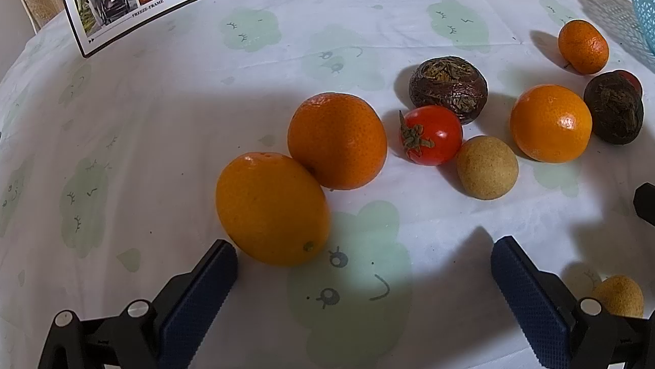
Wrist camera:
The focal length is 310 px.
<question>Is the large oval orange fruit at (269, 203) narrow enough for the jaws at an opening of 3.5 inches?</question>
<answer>Yes</answer>
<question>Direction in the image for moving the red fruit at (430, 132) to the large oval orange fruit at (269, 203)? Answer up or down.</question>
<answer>Down</answer>
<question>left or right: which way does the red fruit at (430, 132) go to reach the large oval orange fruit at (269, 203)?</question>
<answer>Left</answer>
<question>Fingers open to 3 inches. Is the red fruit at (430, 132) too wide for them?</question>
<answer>No</answer>
